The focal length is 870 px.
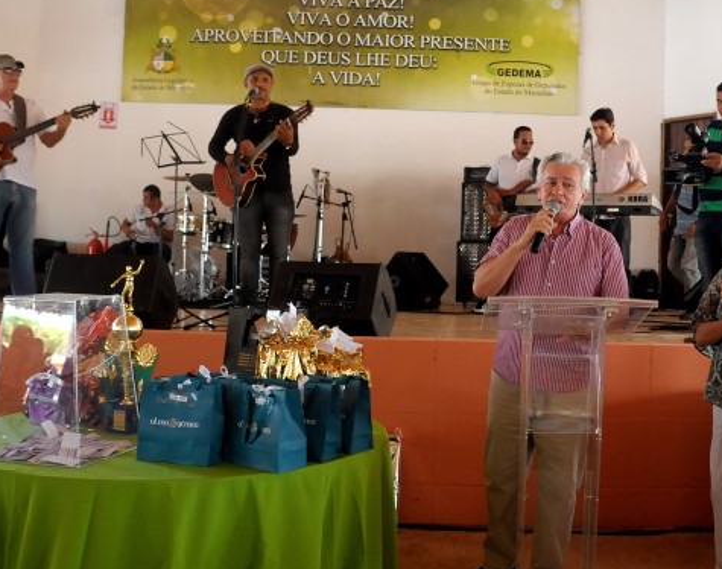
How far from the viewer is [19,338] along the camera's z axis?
80.9 inches

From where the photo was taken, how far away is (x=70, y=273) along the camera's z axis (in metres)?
4.60

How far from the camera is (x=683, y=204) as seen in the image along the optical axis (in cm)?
777

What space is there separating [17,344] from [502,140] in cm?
684

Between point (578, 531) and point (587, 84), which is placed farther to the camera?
point (587, 84)

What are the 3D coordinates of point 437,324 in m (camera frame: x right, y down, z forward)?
(0.49, 0.26, 5.65)

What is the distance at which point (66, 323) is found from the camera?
6.62 ft

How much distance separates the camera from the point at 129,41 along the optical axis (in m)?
8.45

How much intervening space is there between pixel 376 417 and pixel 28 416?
200 centimetres

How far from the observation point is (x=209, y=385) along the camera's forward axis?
205cm

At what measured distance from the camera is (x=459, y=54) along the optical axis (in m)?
8.34

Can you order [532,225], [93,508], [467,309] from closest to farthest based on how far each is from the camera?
[93,508] → [532,225] → [467,309]

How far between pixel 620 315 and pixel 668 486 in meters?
1.70

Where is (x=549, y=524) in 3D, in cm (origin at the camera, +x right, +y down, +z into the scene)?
(57, 72, 261)

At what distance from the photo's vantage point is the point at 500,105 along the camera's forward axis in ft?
27.4

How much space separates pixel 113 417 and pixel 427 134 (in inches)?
258

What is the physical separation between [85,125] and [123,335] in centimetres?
687

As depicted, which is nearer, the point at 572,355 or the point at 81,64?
the point at 572,355

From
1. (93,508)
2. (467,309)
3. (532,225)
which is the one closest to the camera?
(93,508)

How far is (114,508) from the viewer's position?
1.80m

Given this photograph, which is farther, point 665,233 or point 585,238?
point 665,233

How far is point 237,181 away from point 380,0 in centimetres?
376

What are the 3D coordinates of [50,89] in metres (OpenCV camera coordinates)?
(-3.01, -1.89, 8.51)
